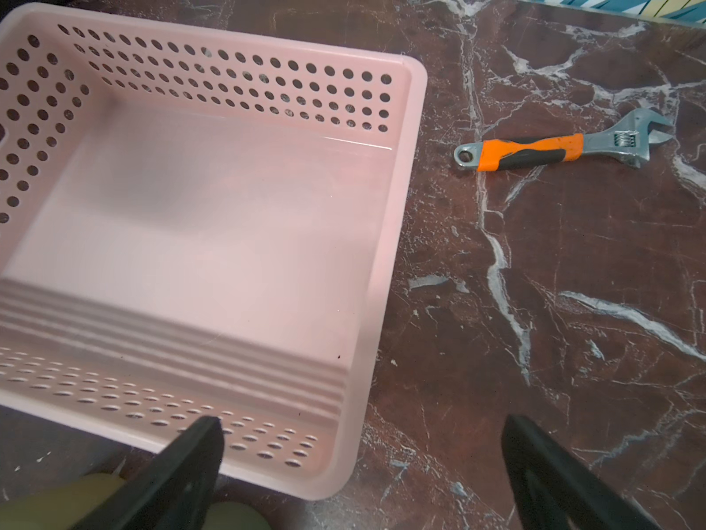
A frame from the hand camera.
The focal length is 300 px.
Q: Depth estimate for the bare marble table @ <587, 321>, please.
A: Around 230 mm
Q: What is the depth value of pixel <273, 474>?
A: Around 138 mm
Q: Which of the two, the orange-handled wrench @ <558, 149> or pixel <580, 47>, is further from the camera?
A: Pixel <580, 47>
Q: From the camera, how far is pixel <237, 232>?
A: Around 266 mm
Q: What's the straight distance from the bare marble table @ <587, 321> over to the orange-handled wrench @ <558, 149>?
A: Around 142 mm
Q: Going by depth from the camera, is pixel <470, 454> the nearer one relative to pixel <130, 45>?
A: Yes
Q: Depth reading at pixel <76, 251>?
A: Around 268 mm
